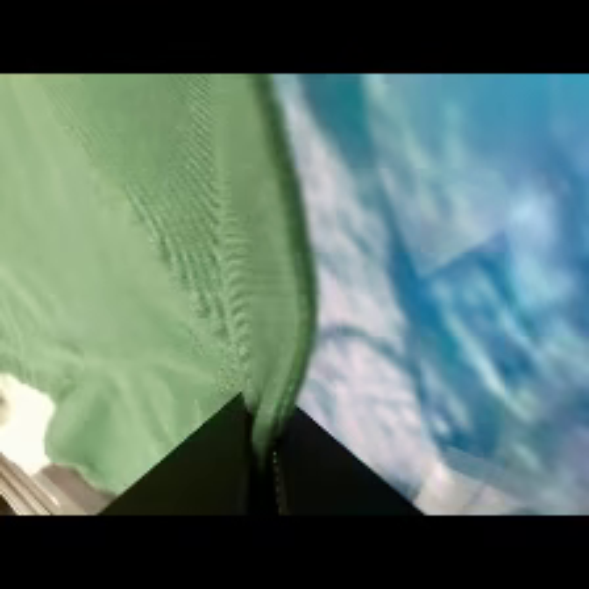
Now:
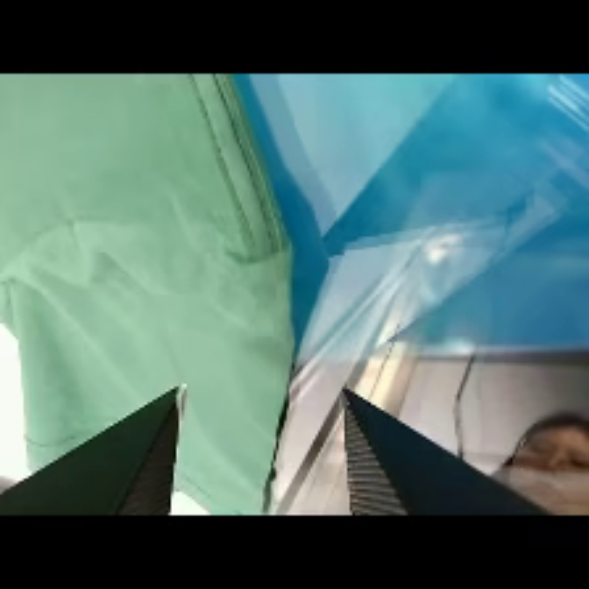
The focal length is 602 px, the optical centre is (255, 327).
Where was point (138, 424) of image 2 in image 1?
on the gripper
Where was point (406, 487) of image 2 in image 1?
on the gripper
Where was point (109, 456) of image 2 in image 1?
on the gripper
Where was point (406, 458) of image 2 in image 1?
on the gripper
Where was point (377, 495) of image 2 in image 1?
on the gripper
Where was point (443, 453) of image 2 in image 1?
on the gripper
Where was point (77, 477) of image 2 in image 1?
on the gripper
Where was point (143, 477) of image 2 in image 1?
on the gripper
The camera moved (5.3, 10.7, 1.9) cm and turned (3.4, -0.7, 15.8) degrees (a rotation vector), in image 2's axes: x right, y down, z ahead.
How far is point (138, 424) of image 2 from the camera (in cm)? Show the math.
Same point in image 1: it moves with the camera, so can't triangulate
Depth by eye ≈ 14.0 cm
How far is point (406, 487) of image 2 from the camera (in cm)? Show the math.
Same point in image 1: it moves with the camera, so can't triangulate
Depth by eye ≈ 11.8 cm
